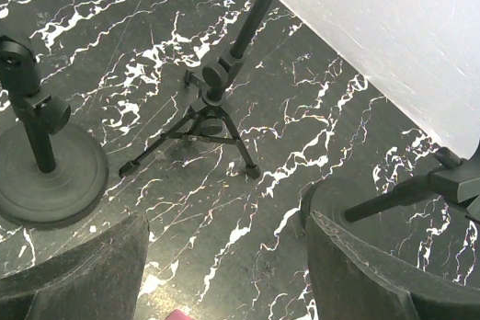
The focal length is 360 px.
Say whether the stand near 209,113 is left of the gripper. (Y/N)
Y
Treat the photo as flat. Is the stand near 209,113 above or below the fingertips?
above
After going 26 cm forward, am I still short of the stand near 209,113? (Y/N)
N
